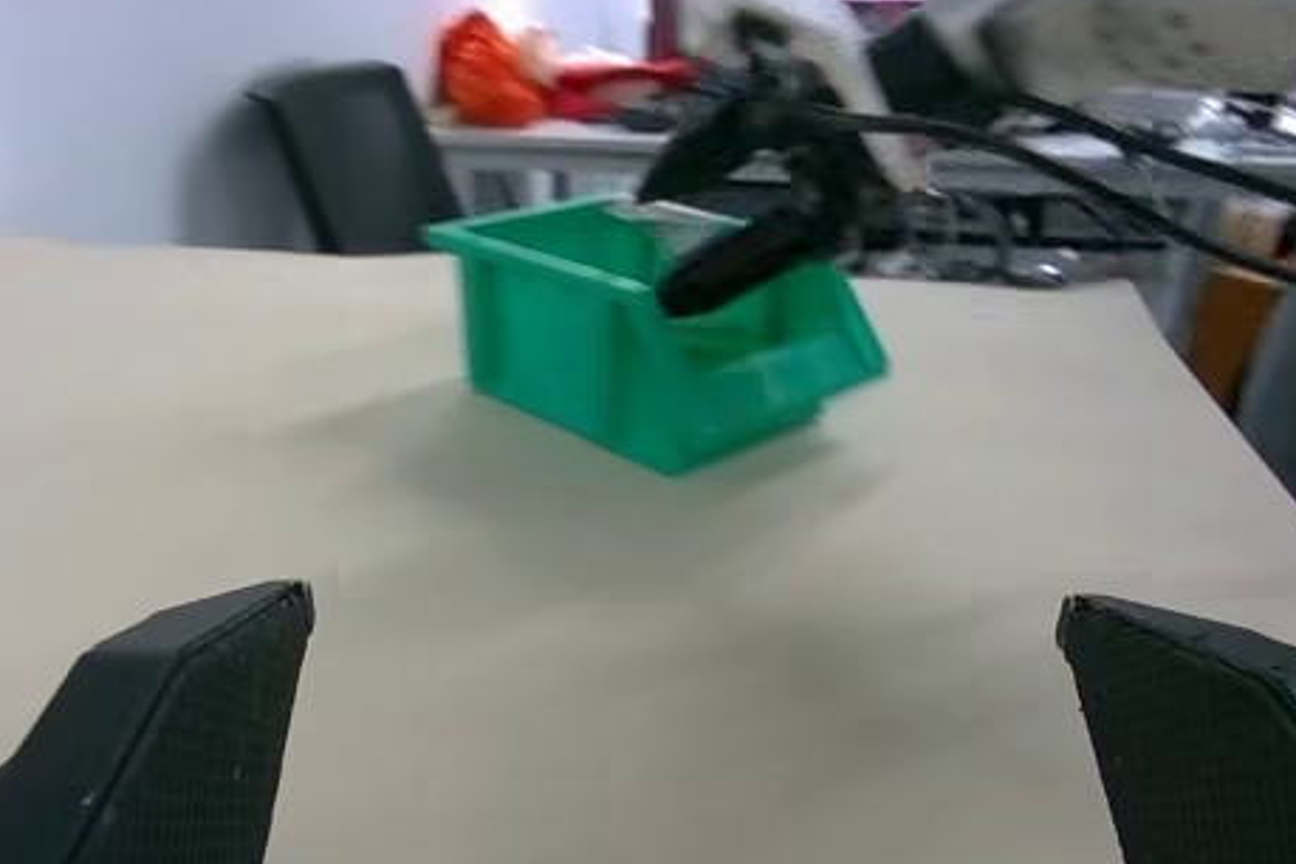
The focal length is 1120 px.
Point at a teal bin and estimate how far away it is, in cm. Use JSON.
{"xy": [574, 343], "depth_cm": 46.0}
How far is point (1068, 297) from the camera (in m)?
0.70
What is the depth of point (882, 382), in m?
0.56
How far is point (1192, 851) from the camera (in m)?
0.08
